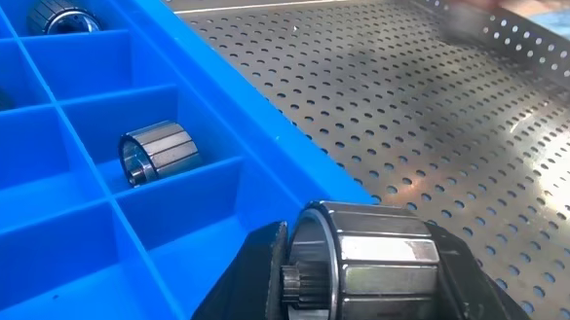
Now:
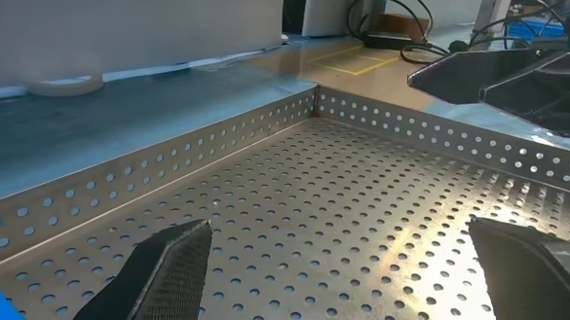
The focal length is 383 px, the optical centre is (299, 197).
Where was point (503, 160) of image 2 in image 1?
[566, 74]
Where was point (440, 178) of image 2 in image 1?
[498, 72]
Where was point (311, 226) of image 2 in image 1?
[369, 66]
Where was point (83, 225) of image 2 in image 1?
[188, 12]
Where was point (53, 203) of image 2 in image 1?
out of view
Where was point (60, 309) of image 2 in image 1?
hidden
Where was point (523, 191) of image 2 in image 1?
out of view
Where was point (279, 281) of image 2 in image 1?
[332, 88]
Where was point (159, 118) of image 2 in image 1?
out of view
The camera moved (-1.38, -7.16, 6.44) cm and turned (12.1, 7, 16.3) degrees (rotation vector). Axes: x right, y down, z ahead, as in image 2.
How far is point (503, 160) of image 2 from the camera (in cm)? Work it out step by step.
Match in image 1: (566, 74)
Lens distortion: too large to triangulate
Depth ≈ 39.4 cm
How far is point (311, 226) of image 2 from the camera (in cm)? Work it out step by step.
Match in image 1: (369, 66)
Lens distortion: small
Without the rotation = (369, 66) rotated by (-12.1, -7, -16.3) degrees = (294, 144)
Parallax in y = 144 - 226 = -82 px
Pixels from centre = 144 - 197 = -53 px
Depth = (focal length · move down - pixels from centre · move ahead) / parallax = (383 · (-7.16) - (-53) · 6.44) / (-82) = (-2742.28 - (-341.32)) / (-82) = -2400.96 / (-82) = 29.3 cm
